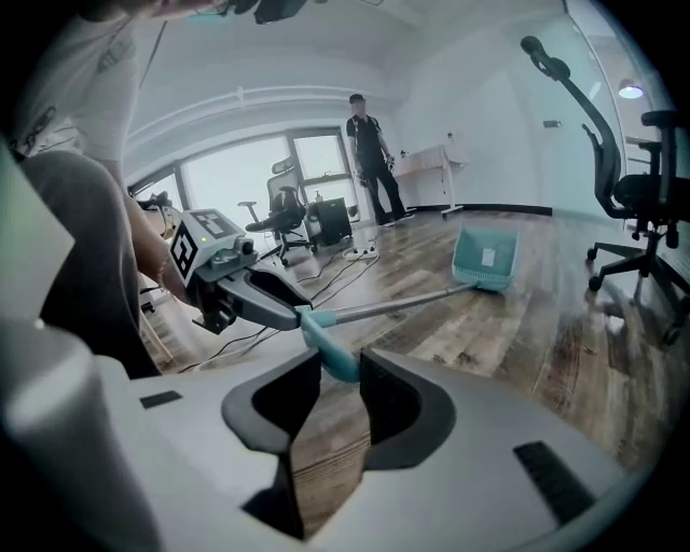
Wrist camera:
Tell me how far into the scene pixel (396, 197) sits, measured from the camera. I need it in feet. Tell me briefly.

The distance between the lens and pixel (396, 197) is 7.3 feet.

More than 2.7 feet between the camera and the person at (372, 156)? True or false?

true

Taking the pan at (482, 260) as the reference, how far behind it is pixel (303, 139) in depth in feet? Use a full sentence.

Subtracting the depth of the pan at (482, 260) from that of pixel (303, 139) gives 5.6 feet.

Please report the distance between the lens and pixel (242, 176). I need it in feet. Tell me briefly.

The depth at pixel (242, 176) is 6.8 feet.

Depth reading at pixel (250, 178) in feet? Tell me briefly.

Pixel (250, 178) is at a depth of 7.0 feet.

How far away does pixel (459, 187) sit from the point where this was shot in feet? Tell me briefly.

The distance between the lens and pixel (459, 187) is 6.6 feet.

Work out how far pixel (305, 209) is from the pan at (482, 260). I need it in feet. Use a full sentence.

The direct distance between pixel (305, 209) and the pan at (482, 260) works out to 5.8 feet.

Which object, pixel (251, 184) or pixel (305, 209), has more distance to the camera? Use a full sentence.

Between pixel (251, 184) and pixel (305, 209), the more distant from the lens is pixel (251, 184).

